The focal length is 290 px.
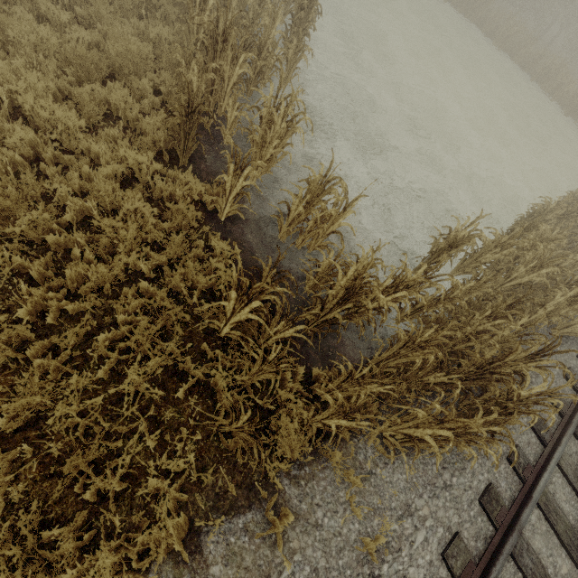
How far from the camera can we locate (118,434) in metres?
3.54

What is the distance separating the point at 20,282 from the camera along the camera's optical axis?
3553 mm

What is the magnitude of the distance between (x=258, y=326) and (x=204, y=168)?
3.63 metres

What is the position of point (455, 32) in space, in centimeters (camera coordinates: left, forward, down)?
(-1285, 2228, -1981)

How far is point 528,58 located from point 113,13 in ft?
109

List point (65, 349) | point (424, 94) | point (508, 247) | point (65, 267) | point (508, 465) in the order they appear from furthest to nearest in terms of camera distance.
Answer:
point (424, 94), point (508, 247), point (508, 465), point (65, 267), point (65, 349)

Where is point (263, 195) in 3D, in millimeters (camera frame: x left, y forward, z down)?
(563, 6316, -2043)

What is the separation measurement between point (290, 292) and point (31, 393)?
122 inches

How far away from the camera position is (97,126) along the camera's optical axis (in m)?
5.36

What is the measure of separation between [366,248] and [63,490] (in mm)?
6559

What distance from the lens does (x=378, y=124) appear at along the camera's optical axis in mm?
10188

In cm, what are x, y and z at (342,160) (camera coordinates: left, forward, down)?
(-153, 824, -367)

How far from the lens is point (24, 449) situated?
125 inches

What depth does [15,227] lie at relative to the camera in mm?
3695

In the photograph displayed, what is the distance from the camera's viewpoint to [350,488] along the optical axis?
12.4ft

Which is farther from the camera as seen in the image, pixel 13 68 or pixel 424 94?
pixel 424 94

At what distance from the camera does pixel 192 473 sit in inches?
135

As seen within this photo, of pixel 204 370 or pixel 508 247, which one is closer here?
pixel 204 370

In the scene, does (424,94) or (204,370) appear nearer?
(204,370)

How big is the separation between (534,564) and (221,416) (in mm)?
4919

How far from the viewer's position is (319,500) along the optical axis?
361cm

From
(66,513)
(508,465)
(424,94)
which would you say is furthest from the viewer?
(424,94)
